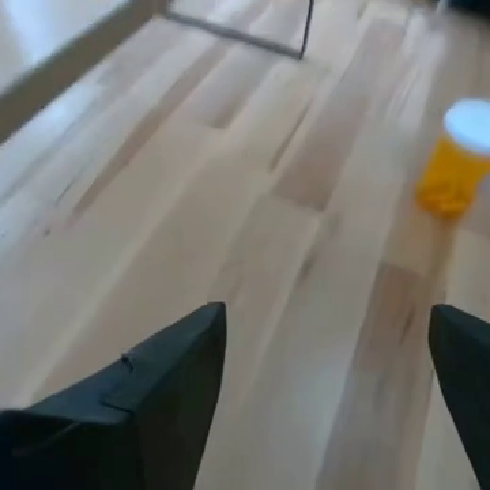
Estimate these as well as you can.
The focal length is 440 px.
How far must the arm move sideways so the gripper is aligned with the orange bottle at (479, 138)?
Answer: Right by 96 mm
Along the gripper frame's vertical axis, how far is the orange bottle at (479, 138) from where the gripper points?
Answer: Up by 28 mm
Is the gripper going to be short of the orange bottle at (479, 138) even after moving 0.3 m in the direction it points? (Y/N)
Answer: N
